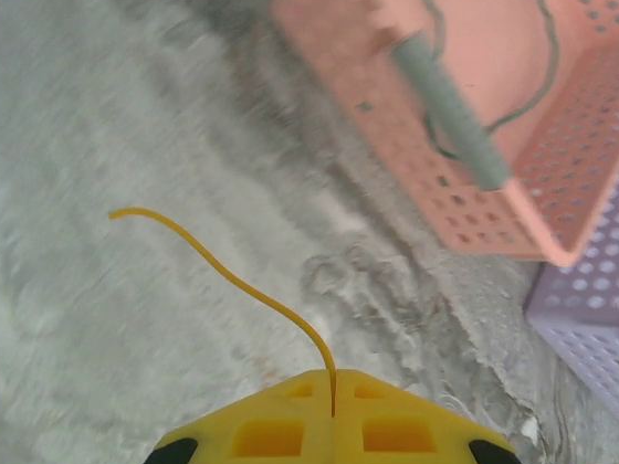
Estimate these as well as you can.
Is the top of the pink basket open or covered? Open
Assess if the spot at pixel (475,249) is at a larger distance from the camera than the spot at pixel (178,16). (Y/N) Y.
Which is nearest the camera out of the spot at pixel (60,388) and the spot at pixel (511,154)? The spot at pixel (60,388).
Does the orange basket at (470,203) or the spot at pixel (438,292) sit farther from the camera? The spot at pixel (438,292).
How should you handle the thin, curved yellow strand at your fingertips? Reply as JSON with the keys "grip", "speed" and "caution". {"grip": "light but secure pinch", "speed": "slow", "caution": "avoid snagging or bending it against the basket or the ground"}
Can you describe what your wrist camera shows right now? My yellow gripper is at the bottom of the view, with a thin, curved yellow strand extending from between its fingers over a rough grey surface. At the upper right is a pink plastic basket with holes in its sides and a grey-green cylindrical piece with a green cord at its rim. Part of a purple basket with holes shows at the right edge.
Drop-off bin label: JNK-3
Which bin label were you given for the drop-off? JNK-3
